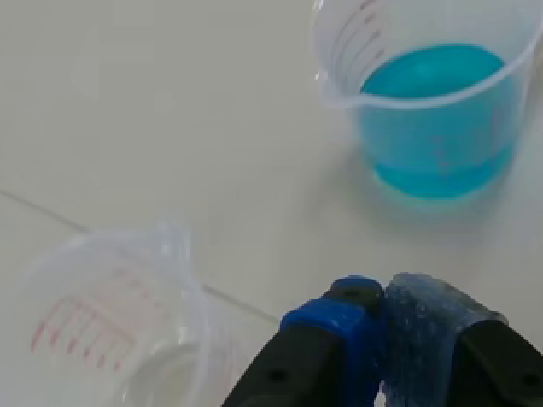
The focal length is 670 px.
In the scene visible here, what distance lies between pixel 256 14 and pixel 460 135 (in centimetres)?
20.0

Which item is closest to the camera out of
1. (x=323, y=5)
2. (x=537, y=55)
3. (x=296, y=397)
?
(x=296, y=397)

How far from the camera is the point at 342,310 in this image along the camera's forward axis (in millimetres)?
109

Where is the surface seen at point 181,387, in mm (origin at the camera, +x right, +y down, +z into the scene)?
(-42, 85, 308)

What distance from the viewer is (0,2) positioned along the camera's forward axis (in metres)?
0.525

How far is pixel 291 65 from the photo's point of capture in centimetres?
40.8

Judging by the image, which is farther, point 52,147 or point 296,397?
point 52,147

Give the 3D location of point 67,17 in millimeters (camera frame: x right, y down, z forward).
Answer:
(-140, -126, 493)

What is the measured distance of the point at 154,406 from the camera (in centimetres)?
30.9

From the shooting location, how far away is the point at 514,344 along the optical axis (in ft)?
0.311

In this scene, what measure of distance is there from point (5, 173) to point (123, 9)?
0.138 m

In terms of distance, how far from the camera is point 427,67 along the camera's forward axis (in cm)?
34.8

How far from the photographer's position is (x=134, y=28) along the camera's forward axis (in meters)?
0.467

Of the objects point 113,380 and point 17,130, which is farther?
point 17,130

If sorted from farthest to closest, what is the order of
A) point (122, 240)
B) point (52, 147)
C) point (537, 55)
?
point (52, 147)
point (537, 55)
point (122, 240)

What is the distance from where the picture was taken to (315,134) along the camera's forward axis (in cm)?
37.5

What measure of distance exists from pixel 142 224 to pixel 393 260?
0.143m

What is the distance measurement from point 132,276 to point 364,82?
15.2cm

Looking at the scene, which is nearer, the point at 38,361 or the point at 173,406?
the point at 38,361

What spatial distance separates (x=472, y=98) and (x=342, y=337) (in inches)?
7.41

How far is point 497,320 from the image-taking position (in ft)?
0.333

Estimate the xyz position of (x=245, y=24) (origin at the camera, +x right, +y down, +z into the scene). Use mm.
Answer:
(-16, -110, 437)

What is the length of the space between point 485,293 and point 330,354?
21.9 cm
